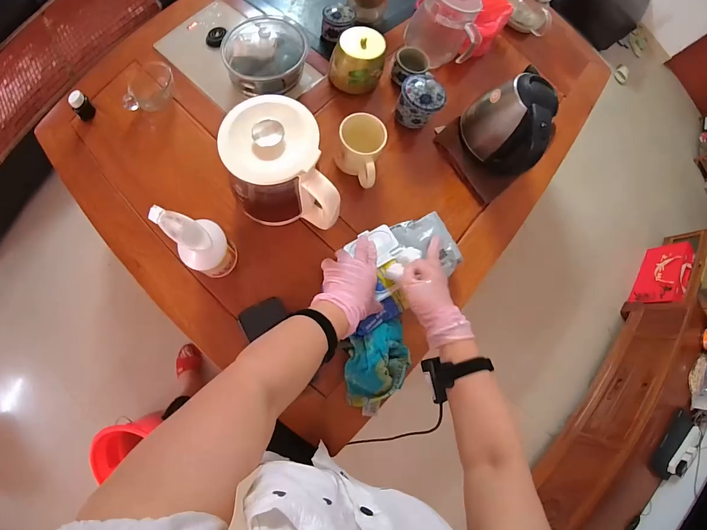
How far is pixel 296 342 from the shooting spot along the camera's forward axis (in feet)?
1.282

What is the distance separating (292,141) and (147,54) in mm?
519

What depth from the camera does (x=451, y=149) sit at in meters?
0.710

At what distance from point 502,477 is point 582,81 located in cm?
101.0

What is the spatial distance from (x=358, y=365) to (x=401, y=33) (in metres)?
0.672

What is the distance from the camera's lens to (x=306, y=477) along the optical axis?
256 millimetres

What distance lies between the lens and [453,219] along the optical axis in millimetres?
694

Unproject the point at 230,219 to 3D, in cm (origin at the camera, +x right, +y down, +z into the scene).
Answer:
(-22.2, -8.1, 63.0)

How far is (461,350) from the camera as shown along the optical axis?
469 millimetres

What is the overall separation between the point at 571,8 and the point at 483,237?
170.4cm

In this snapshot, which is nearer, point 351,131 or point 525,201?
point 351,131

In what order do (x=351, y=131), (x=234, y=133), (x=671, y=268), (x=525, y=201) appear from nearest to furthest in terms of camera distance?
(x=234, y=133) < (x=351, y=131) < (x=525, y=201) < (x=671, y=268)

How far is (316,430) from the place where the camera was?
614mm

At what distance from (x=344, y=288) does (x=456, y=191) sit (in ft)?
1.116

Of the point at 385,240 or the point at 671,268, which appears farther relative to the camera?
the point at 671,268

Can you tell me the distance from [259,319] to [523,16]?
3.310 feet

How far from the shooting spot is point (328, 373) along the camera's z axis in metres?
0.628

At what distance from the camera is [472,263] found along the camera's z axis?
682mm

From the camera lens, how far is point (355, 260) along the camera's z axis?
0.582 metres

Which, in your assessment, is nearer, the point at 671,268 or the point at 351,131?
the point at 351,131

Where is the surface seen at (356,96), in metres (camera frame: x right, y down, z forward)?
(0.004, -0.344, 0.694)

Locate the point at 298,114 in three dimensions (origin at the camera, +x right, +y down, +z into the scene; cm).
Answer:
(-7.4, -19.6, 44.9)

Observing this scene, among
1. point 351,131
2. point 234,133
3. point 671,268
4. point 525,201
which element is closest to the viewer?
point 234,133
